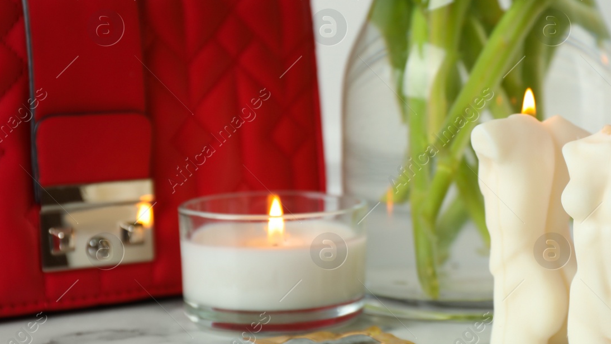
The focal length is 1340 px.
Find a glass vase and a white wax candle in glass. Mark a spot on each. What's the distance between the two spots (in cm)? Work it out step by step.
Glass vase: pixel (464, 75), depth ~ 60.1 cm
White wax candle in glass: pixel (272, 260), depth ~ 57.0 cm
Gap across the image ~ 11.5 cm
Depth gap = 60.1 - 57.0 = 3.1 cm
Distance = sqrt(gap across the image**2 + depth gap**2) = sqrt(11.5**2 + 3.1**2) = 11.9 cm
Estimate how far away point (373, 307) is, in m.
0.623
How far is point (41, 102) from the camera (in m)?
0.602
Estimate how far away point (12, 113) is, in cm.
59.8
